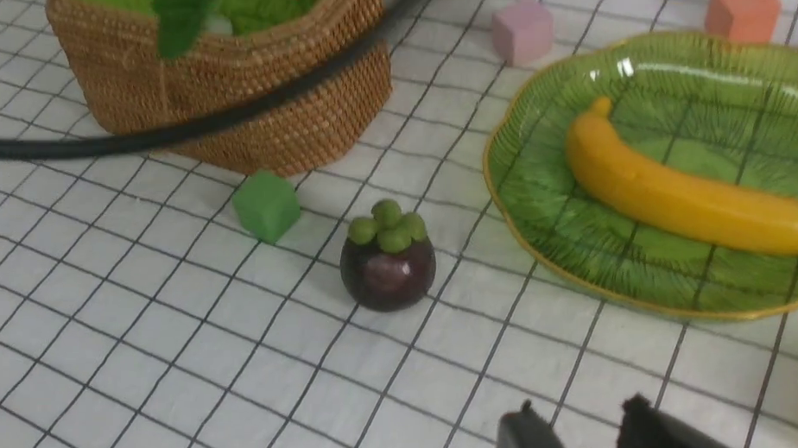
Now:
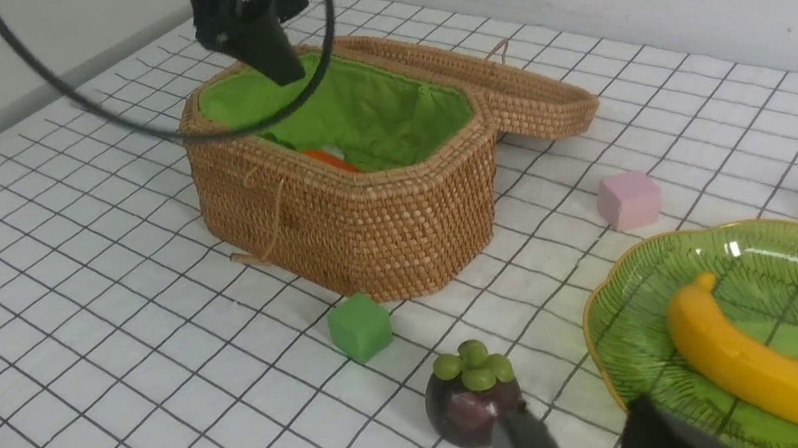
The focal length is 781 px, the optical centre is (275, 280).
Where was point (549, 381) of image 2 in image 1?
[456, 233]
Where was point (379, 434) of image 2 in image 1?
[296, 312]
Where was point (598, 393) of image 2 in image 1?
[503, 237]
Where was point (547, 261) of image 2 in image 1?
[447, 108]
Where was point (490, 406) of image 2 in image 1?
[405, 267]
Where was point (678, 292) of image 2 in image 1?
[575, 121]
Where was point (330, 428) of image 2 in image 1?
[247, 314]
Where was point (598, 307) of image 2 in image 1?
[499, 149]
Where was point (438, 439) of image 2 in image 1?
[354, 307]
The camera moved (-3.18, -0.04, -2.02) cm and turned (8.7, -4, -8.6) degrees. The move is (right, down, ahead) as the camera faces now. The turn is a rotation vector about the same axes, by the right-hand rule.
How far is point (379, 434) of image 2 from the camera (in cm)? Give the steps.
Match in image 1: (296, 312)
Lens distortion: small
Corrected for the turn = (296, 312) rotated by (-8.7, 4, 8.6) degrees = (337, 439)
Parallax in x = 337 − 379 = -42 px
Pixels from centre = 337 − 275 = 62 px
Depth = (focal length × move right − pixels from centre × move ahead) ÷ parallax = (781 × (-3.18) − 62 × (-2.02)) ÷ (-42) = (-2483.58 − (-125.24)) ÷ (-42) = -2358.34 ÷ (-42) = 56.2 cm
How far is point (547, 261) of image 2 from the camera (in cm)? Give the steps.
Match in image 1: (447, 108)
Lens distortion: small
Corrected for the turn = (447, 108) rotated by (-8.7, 4, 8.6) degrees = (516, 258)
Parallax in x = 516 − 547 = -31 px
Pixels from centre = 516 − 275 = 241 px
Depth = (focal length × move right − pixels from centre × move ahead) ÷ parallax = (781 × (-3.18) − 241 × (-2.02)) ÷ (-31) = (-2483.58 − (-486.82)) ÷ (-31) = -1996.76 ÷ (-31) = 64.4 cm
